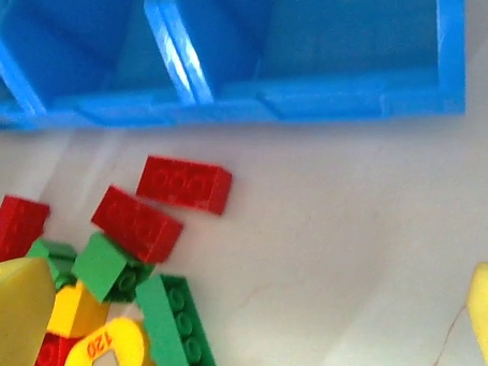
### If the items were numbered upward starting from the bottom of the picture, which of the long green brick at [179, 347] or the red lego at [187, 184] gets the smaller number?
the long green brick

### On which side of the long green brick at [179, 347], left or right as the camera sees it, should a brace go so it doesn't tip when the gripper pushes it sideways?
left

